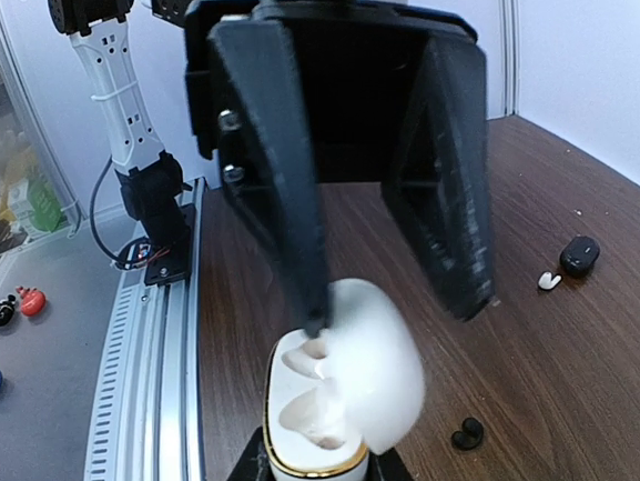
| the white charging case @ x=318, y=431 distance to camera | 7 centimeters |
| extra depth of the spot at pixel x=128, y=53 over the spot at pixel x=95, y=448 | 8 centimeters |
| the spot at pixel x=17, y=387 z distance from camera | 36 centimeters |
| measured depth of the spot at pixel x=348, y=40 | 10 centimeters |
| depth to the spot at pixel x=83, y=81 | 56 centimeters |
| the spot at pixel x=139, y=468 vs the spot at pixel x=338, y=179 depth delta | 13 centimeters |
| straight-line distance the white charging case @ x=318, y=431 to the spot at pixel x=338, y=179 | 10 centimeters |
